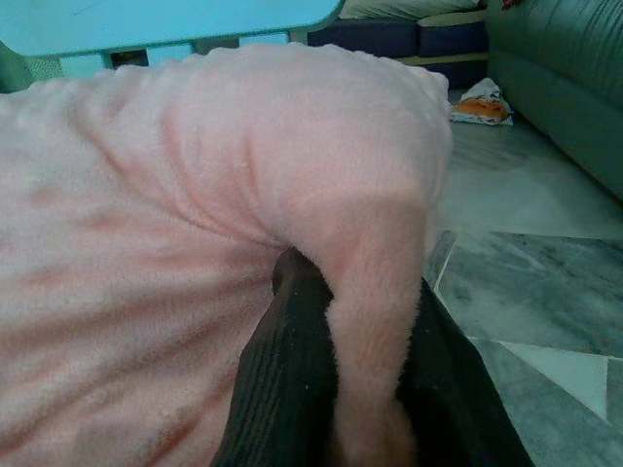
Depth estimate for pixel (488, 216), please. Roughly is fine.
96 cm.

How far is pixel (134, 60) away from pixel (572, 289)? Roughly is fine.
80 cm.

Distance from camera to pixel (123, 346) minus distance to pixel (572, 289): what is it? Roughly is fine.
-65 cm.

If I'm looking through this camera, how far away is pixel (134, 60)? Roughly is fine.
42 cm.

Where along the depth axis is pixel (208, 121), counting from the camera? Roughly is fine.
11 cm.

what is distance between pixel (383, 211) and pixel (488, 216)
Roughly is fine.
99 cm.

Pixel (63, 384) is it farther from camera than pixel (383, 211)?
Yes.

